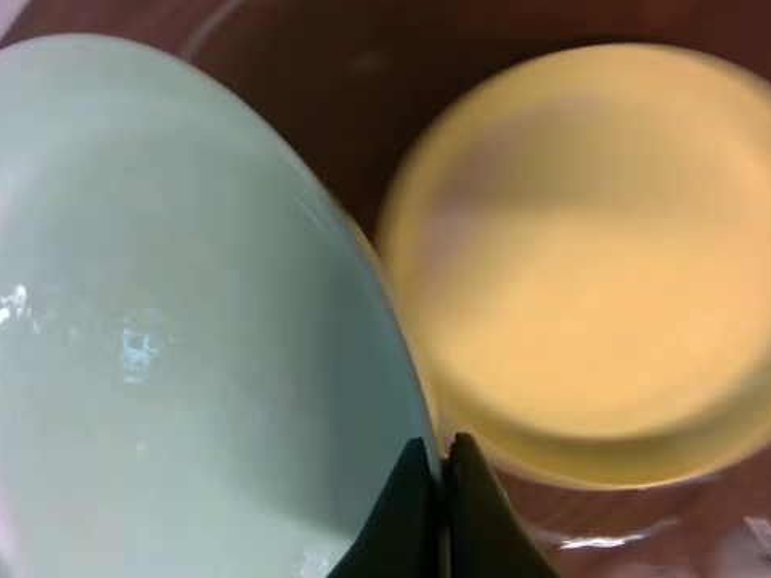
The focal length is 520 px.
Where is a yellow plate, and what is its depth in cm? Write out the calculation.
Position in the image: (622, 246)
Edges: (560, 53), (699, 472)
Apparent size = sqrt((699 - 560)^2 + (472 - 53)^2) = 441 px
True size ≈ 19.8 cm
Depth = focal length * true size / apparent size = 520 * 19.8 / 441 = 23.3 cm
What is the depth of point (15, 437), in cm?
14.2
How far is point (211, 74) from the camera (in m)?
0.32
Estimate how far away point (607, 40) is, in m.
0.24
